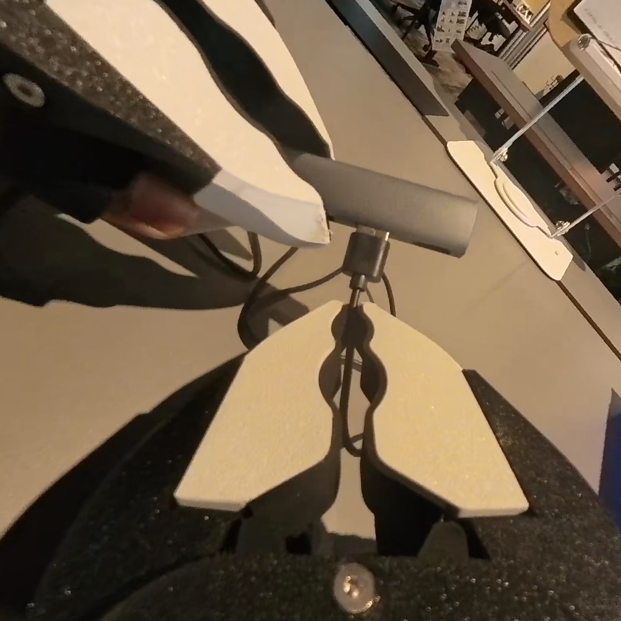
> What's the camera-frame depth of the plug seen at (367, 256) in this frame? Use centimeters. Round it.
13 cm
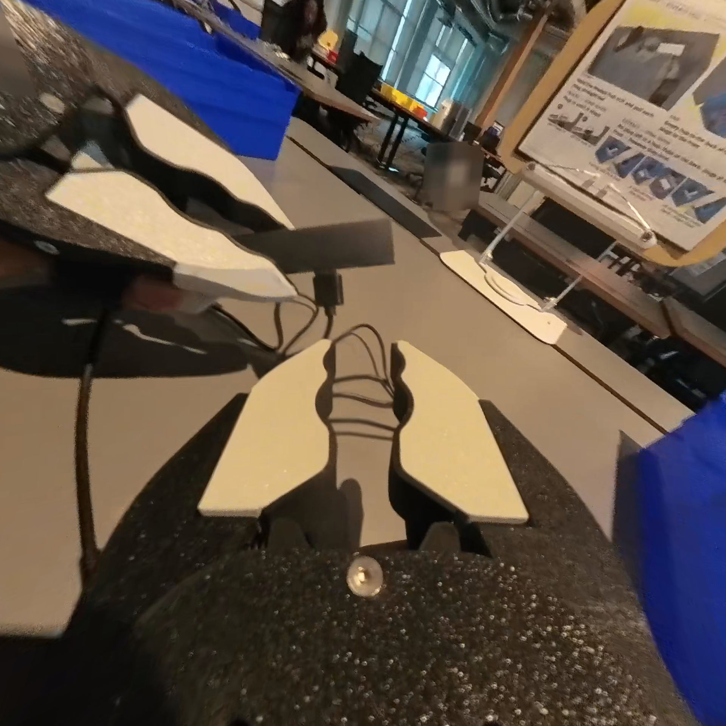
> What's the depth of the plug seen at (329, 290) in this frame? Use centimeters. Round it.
15 cm
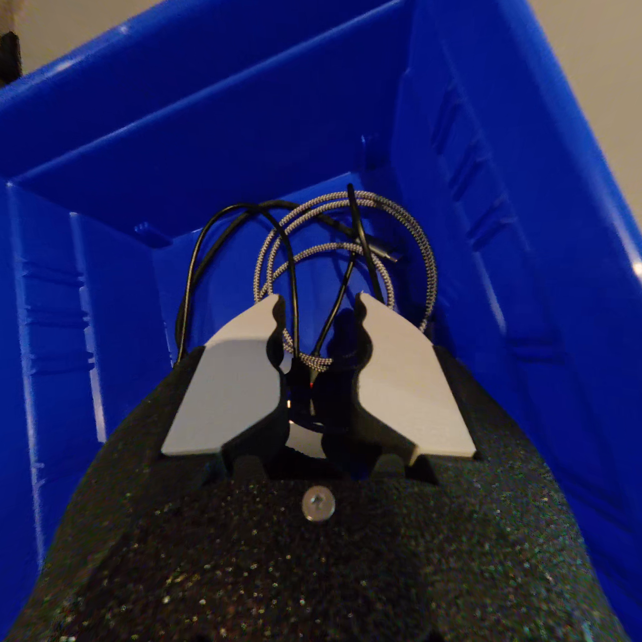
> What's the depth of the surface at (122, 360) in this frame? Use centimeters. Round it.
16 cm
